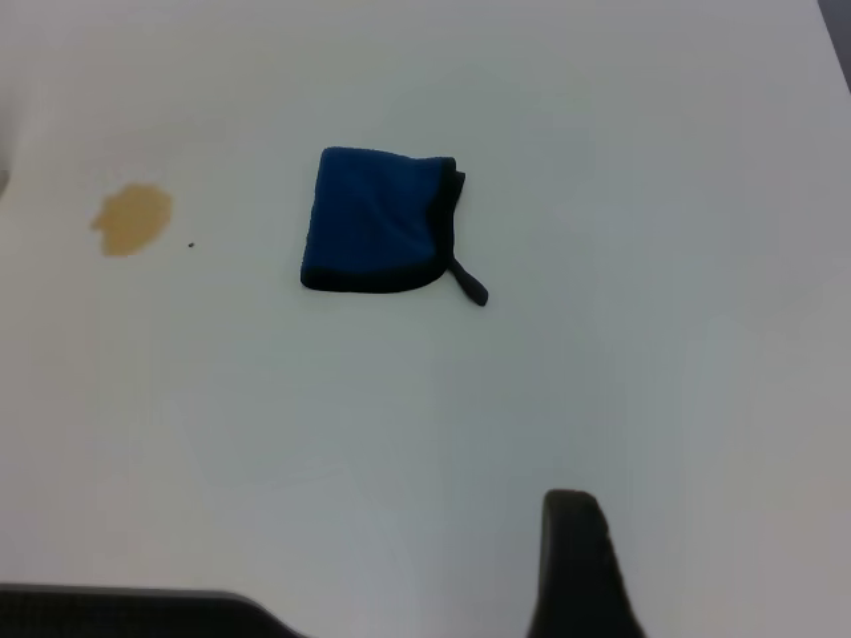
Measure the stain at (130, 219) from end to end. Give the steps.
Real size ≈ 5.8 cm
Edges: (101, 238), (169, 196)
Apparent size = √((169 − 101)² + (238 − 196)²) = 80 px
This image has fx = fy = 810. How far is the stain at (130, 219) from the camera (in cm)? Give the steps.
Depth = focal length × real size / apparent size = 810 × 5.8 / 80 = 58.7 cm
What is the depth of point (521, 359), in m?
0.535
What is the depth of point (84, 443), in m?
0.505
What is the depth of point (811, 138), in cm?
64.2
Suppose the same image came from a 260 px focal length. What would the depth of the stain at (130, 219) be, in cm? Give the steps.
Depth = focal length × real size / apparent size = 260 × 5.8 / 80 = 18.9 cm
